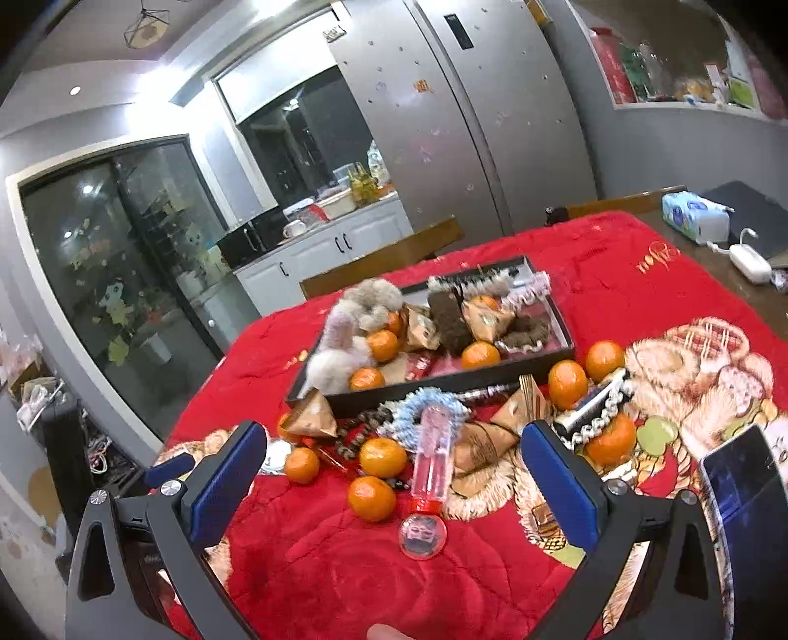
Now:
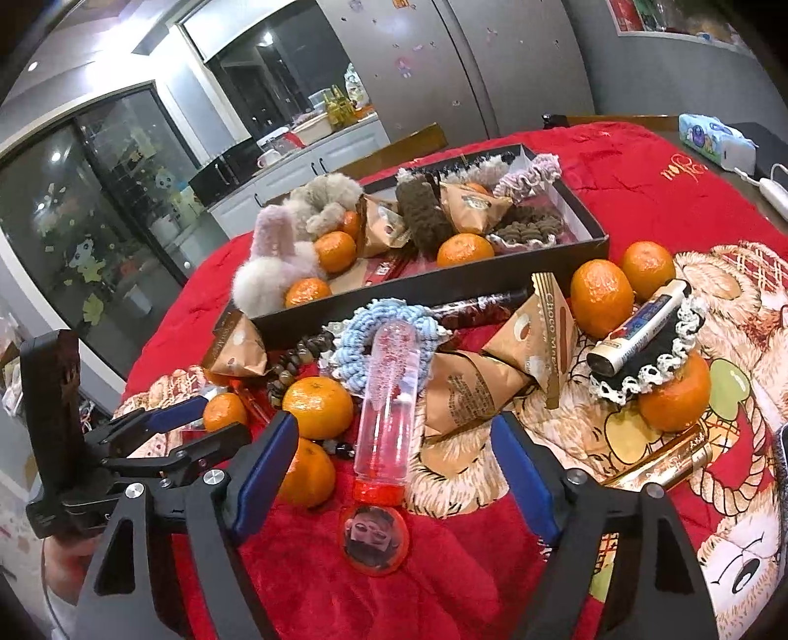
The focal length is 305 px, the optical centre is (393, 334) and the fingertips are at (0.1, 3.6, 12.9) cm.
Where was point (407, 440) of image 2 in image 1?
[444, 476]
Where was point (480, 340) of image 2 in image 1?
[489, 414]
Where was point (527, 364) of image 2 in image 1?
[516, 429]
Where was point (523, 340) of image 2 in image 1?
[514, 415]
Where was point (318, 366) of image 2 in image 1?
[378, 431]
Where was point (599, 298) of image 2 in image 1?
[562, 387]
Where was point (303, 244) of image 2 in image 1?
[358, 339]
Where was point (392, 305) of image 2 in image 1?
[432, 393]
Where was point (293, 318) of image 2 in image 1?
[358, 397]
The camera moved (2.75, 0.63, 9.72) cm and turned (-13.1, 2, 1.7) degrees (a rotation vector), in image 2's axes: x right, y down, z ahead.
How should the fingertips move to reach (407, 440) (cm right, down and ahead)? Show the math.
In image 1: (444, 476)
Lens distortion: too large to triangulate
Estimated depth ≈ 13.6 cm
Right of the camera ≈ 0.7 cm
Down from the camera ≈ 4.9 cm
From the fingertips = (right, down, depth) - fingertips = (0.7, 4.9, 13.6) - (0.1, 3.6, 12.9) = (0.6, 1.3, 0.7) cm
Would the fingertips close on that exact spot? maybe
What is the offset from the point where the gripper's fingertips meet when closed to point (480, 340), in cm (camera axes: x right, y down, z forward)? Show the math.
In image 1: (489, 414)
Lens distortion: small
Corrected for the turn = (489, 414) rotated by (13.1, -2, -1.7) degrees = (476, 339)
Parallax in x = 476 - 480 = -4 px, too small to triangulate
Estimated depth ≈ 17.3 cm
Right of the camera ≈ 5.1 cm
Down from the camera ≈ 0.4 cm
From the fingertips = (right, down, depth) - fingertips = (5.1, 0.4, 17.3) - (0.1, 3.6, 12.9) = (5.0, -3.2, 4.4) cm
Would the fingertips close on that exact spot? no
